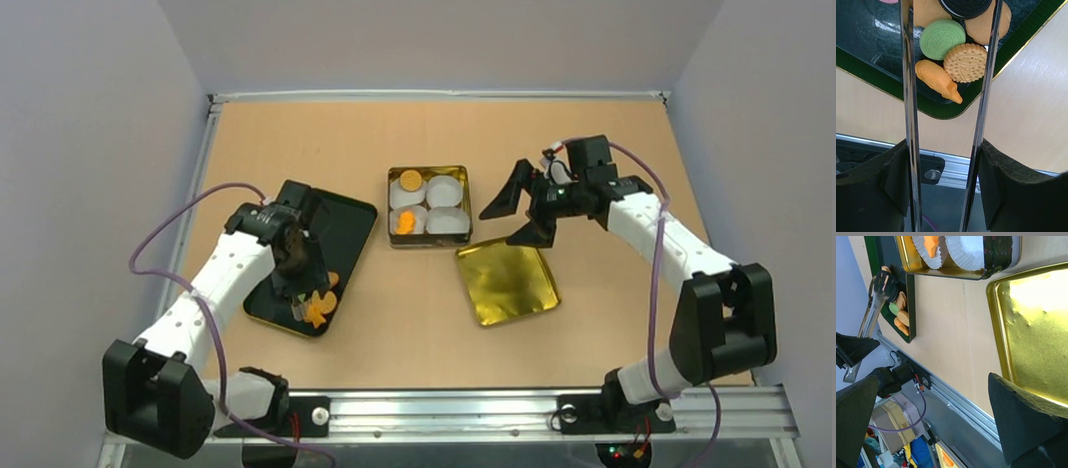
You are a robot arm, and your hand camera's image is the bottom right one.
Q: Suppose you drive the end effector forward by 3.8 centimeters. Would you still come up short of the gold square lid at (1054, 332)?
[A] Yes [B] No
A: A
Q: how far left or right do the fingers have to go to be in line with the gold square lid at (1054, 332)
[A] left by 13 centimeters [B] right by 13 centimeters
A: B
